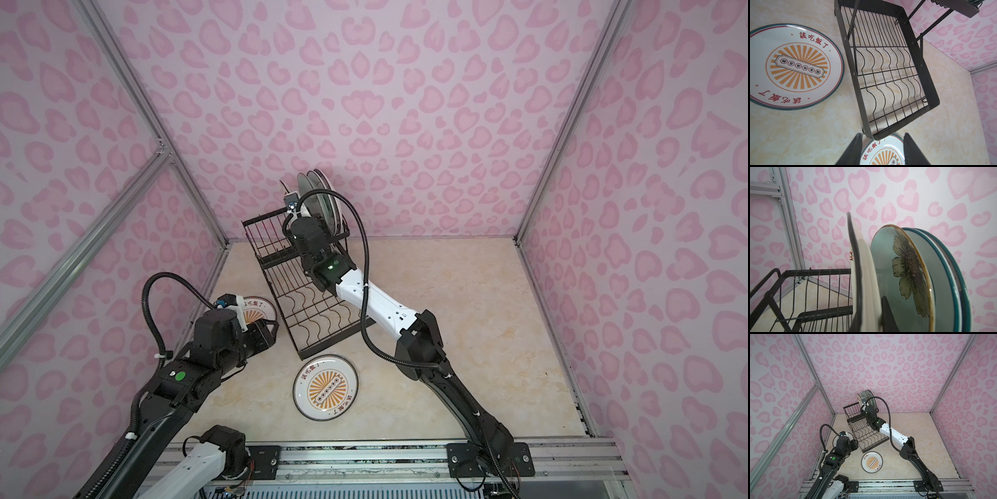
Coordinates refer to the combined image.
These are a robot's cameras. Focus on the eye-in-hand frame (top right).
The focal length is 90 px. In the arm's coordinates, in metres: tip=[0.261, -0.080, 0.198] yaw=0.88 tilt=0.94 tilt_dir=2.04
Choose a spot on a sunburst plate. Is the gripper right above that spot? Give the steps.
Sunburst plate: at (882, 155)
Spot straight below the gripper: (848, 128)
Offset right in the picture ≈ 0.102 m
Offset up in the picture ≈ -0.069 m
Picture right, in the arm's axes = (cos(yaw), sin(yaw)) = (cos(0.88), sin(0.88)) = (0.637, 0.771)
Picture up, in the arm's axes = (-sin(yaw), cos(yaw)) = (-0.771, 0.637)
Move = offset right × picture right + offset up × picture up = 0.102 × (0.637, 0.771) + (-0.069) × (-0.771, 0.637) = (0.118, 0.035) m
New position = tip + move = (0.261, -0.080) + (0.118, 0.035) = (0.379, -0.045) m
Distance to move = √(0.118² + 0.035²) = 0.123 m
Lined up (within 0.02 m)? 0.123 ≥ 0.02, so no
